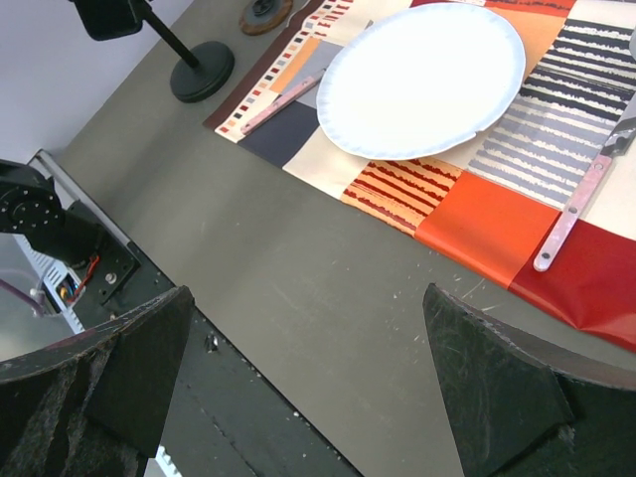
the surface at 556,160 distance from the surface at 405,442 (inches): 11
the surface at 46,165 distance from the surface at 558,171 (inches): 30
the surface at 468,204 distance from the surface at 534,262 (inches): 3
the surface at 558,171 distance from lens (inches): 13
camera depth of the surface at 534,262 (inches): 12
